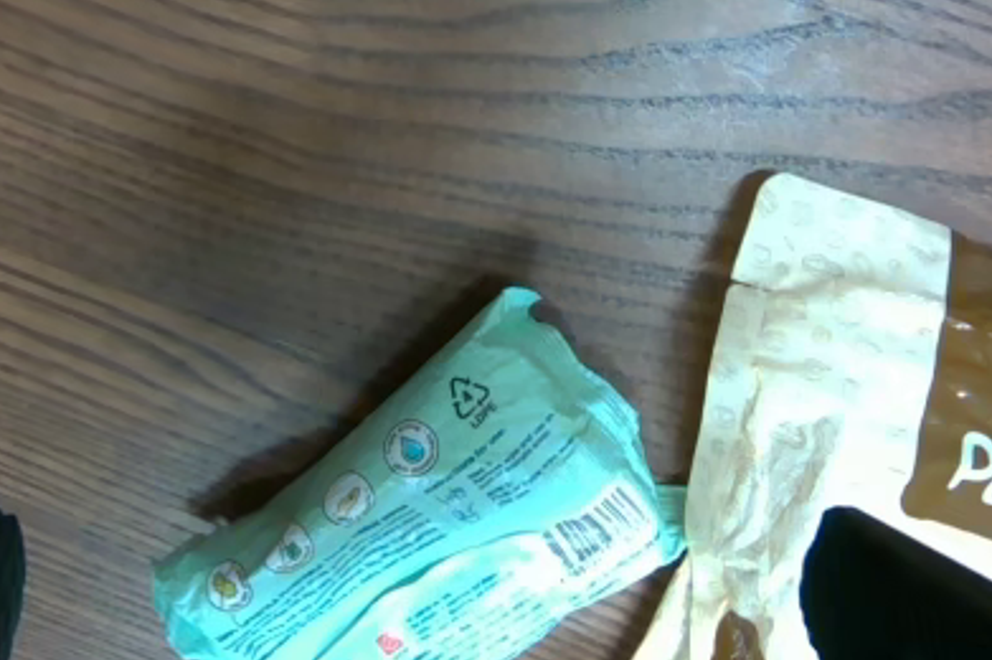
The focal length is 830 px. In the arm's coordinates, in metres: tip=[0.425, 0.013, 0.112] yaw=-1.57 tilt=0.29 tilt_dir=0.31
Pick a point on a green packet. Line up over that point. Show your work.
Green packet: at (480, 514)
Where the gripper would land: (441, 303)
Gap right in the picture ≈ 0.012 m
Gap up in the picture ≈ -0.044 m
Picture right, in the arm's axes = (cos(yaw), sin(yaw)) = (cos(-1.57), sin(-1.57)) = (0.001, -1.000)
Picture up, in the arm's axes = (-sin(yaw), cos(yaw)) = (1.000, 0.001)
Move = gap right * picture right + gap up * picture up = 0.012 * (0.001, -1.000) + (-0.044) * (1.000, 0.001) = (-0.044, -0.012) m
New position = tip + move = (0.425, 0.013) + (-0.044, -0.012) = (0.381, 0.001) m
Distance to move = sqrt((-0.044)^2 + (-0.012)^2) = 0.046 m
Already lined up (within 0.02 m)? 0.046 >= 0.02, so no
